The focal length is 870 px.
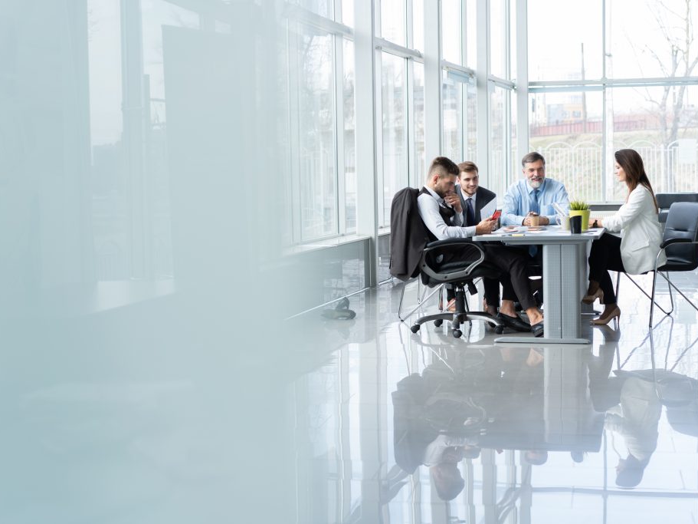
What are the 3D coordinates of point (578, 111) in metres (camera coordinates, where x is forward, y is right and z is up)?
(16.28, 4.29, 2.80)

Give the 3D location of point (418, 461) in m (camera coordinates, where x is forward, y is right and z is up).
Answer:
(3.28, 0.26, -0.75)

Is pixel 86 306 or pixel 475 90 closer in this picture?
pixel 86 306

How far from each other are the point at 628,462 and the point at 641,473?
13 cm

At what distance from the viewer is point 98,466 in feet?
5.80

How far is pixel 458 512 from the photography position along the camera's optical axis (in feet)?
9.10

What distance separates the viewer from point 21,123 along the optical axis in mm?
1619

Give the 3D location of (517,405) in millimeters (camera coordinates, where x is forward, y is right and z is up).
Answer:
(4054, 783, -665)

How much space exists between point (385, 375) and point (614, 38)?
1310 cm

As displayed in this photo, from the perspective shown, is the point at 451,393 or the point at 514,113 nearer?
the point at 451,393

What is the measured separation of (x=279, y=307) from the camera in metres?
2.04

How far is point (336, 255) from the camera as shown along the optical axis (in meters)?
7.86

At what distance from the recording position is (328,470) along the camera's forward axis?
317 cm

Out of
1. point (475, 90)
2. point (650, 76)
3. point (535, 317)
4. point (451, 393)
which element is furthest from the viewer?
point (650, 76)

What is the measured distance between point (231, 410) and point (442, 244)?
3795mm

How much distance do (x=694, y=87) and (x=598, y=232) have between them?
449 inches

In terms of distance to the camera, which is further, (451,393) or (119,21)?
(451,393)

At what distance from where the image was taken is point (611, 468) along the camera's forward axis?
3149 millimetres

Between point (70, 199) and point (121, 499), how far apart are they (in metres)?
0.65

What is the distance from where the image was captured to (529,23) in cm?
1620

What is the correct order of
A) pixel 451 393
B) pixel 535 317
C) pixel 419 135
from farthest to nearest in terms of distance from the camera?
1. pixel 419 135
2. pixel 535 317
3. pixel 451 393

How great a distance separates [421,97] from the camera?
413 inches

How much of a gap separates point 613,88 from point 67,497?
51.9 feet
